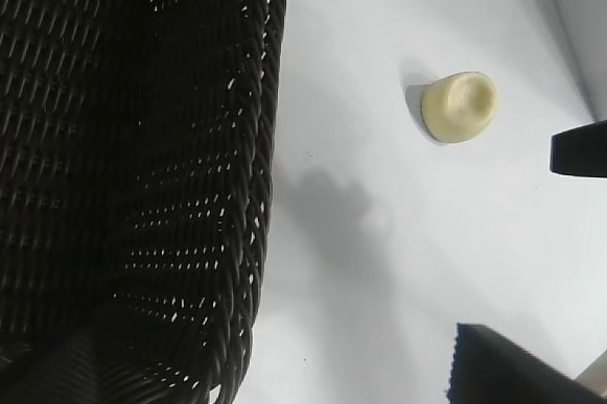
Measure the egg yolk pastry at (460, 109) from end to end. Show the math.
Physical size ≈ 5.1 cm
Endpoints: (449, 75), (471, 139)
Size in pixels = √((471 − 449)² + (139 − 75)²) = 68 px
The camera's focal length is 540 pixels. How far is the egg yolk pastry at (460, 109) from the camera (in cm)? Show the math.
Depth = focal length × physical size / size in pixels = 540 × 5.1 / 68 = 40.5 cm
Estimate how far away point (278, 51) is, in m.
0.27
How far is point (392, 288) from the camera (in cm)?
41.0
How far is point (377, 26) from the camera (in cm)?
41.9
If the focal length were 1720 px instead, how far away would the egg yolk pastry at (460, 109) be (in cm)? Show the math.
Depth = focal length × physical size / size in pixels = 1720 × 5.1 / 68 = 129.0 cm
